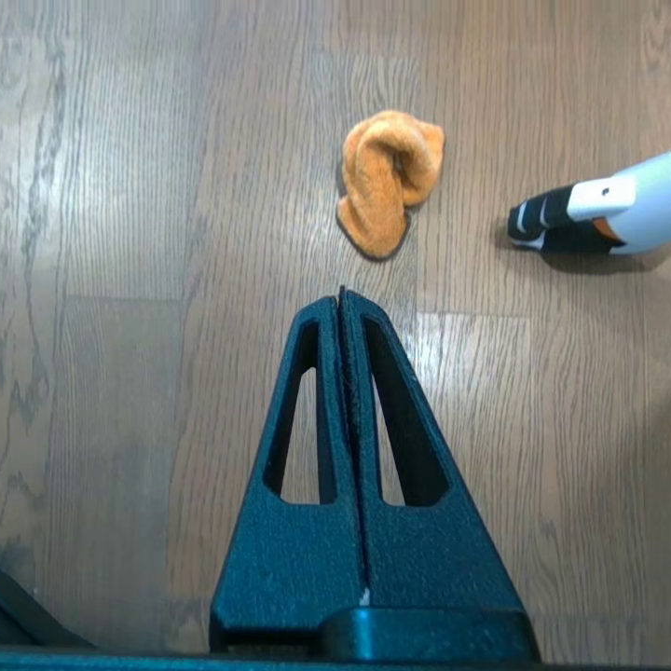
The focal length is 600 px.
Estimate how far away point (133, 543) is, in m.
0.617
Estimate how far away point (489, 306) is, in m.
0.652
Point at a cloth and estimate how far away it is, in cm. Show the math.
Location: (389, 183)
Edge pixels: (357, 248), (409, 115)
Span in the image = sqrt((409 - 357)**2 + (248 - 115)**2) = 143 px
Actual span ~ 14.7 cm
Depth = focal length * actual span / span in the image = 600 * 14.7 / 143 = 61.7 cm
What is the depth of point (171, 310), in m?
0.647
